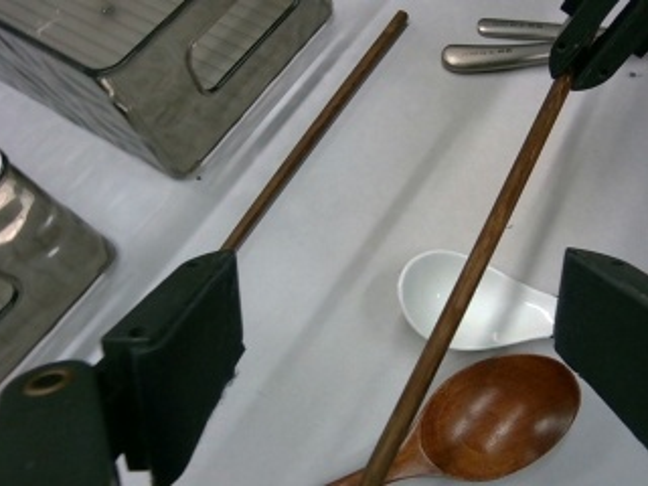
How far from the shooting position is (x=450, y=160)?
22.8cm

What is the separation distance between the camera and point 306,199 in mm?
227

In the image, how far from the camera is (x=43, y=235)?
7.12 inches

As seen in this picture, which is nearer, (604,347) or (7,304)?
(604,347)

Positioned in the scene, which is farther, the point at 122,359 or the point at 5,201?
the point at 5,201

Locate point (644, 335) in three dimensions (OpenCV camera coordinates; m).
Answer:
(0.055, 0.016, 0.070)

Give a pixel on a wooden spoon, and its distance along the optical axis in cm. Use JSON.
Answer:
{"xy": [497, 416], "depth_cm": 16.4}

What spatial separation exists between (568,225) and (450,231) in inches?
2.29

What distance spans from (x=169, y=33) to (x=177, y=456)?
16.3 centimetres

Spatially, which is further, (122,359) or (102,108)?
(102,108)

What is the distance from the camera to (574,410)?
6.25 inches

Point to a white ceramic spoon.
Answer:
(478,304)

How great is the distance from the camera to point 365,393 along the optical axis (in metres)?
0.186

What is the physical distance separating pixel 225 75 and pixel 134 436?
190 mm

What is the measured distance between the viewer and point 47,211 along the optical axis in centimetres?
17.8

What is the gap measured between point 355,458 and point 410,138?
159 mm

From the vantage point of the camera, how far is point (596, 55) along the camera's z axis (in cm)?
14.4

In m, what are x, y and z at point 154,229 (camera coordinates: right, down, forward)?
(-0.084, -0.007, 0.230)

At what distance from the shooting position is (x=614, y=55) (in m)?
0.141
